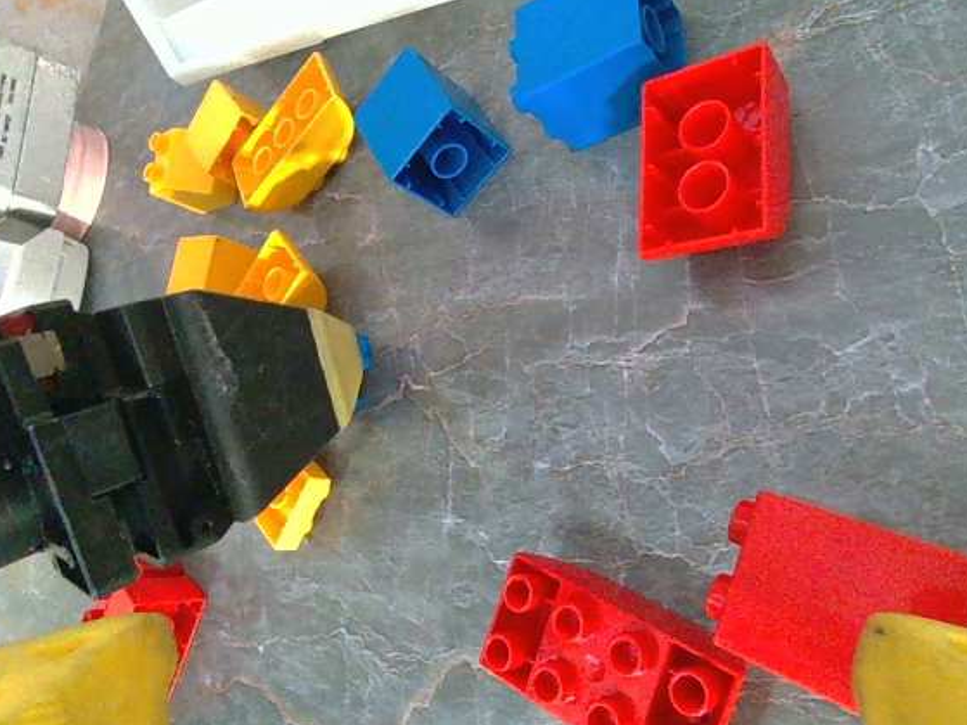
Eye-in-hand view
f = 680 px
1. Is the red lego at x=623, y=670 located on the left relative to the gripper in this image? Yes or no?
No
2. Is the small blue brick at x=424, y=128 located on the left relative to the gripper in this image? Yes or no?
Yes
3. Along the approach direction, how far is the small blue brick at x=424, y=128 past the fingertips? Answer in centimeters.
15.7
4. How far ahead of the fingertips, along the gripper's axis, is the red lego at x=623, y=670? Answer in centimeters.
3.9
